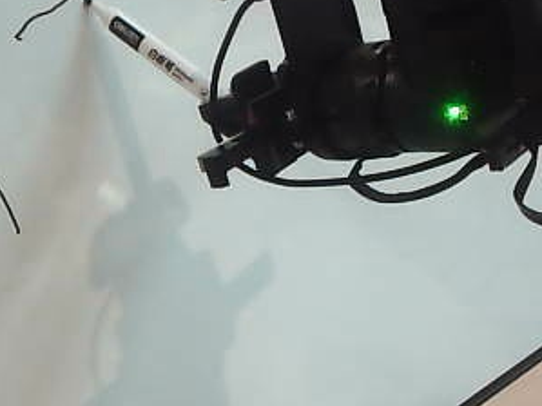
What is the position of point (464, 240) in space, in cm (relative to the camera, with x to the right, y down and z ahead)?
(18.6, 3.6, 80.9)

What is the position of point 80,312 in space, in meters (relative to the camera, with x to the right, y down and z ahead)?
(-0.140, 0.081, 0.594)

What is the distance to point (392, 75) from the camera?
396 millimetres

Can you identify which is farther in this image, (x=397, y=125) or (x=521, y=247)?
(x=521, y=247)

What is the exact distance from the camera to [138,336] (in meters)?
0.624

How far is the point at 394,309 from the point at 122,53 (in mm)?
358

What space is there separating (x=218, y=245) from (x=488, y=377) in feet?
1.221

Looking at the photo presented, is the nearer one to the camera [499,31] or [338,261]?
[499,31]

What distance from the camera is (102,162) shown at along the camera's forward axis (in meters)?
0.583

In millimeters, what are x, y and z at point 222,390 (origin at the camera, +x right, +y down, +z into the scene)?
(-41, 156, 677)

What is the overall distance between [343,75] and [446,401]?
20.07 inches

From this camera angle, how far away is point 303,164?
686 millimetres

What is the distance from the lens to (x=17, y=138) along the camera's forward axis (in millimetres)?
546

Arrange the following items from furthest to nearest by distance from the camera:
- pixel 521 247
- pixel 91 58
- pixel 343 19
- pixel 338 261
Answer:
pixel 521 247 > pixel 338 261 > pixel 91 58 > pixel 343 19

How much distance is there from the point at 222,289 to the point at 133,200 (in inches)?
4.39

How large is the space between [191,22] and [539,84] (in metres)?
0.311

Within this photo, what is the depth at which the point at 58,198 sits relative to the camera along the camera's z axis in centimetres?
56.9

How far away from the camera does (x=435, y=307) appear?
0.803m

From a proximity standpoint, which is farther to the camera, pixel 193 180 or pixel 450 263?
pixel 450 263

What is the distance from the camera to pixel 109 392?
2.027 ft

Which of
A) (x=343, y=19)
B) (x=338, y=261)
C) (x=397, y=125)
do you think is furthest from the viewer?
(x=338, y=261)

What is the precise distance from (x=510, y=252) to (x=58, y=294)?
47.6 cm

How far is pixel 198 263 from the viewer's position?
643 millimetres
